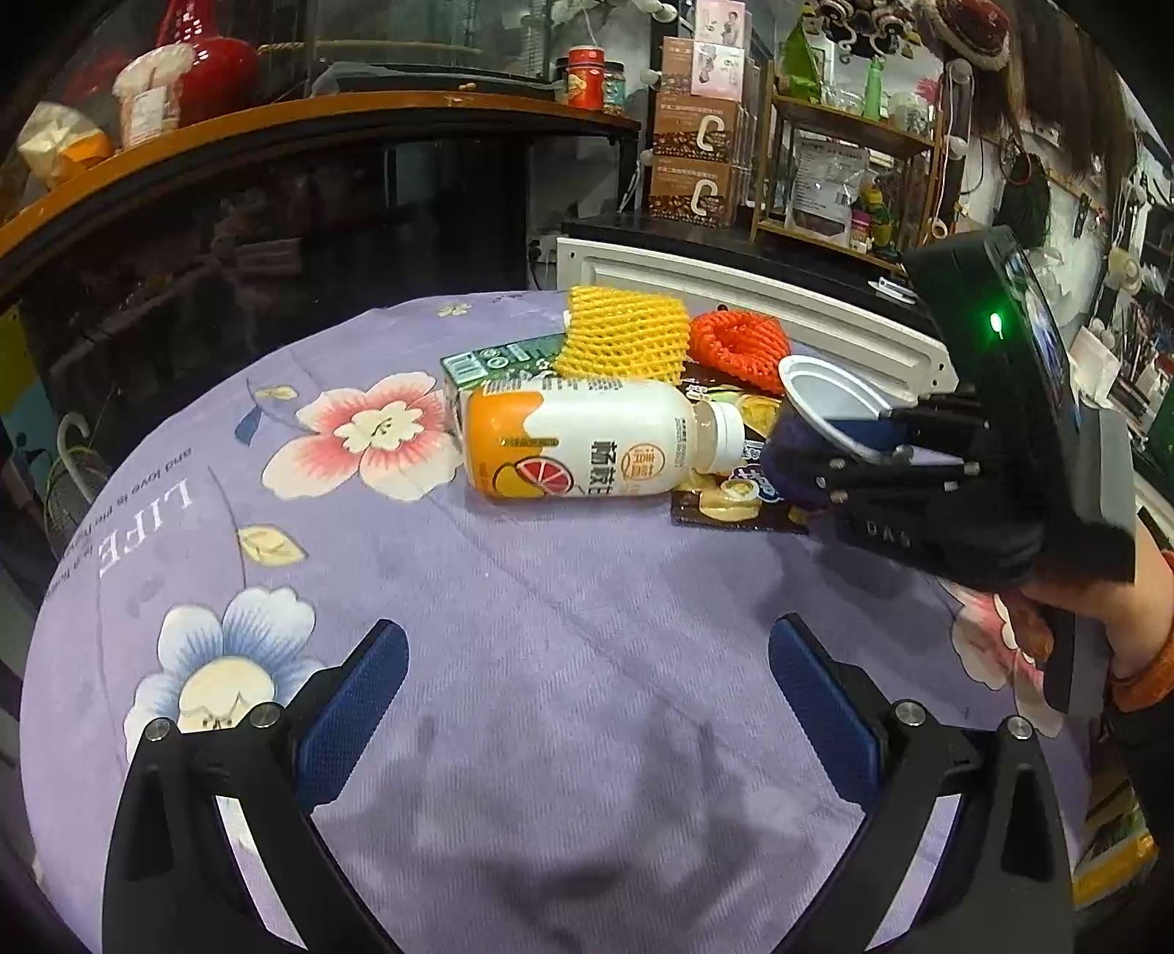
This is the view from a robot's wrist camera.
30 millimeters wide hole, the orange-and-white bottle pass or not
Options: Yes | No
No

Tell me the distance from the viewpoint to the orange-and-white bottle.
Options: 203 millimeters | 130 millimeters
203 millimeters

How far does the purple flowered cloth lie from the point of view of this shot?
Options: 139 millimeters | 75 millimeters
139 millimeters

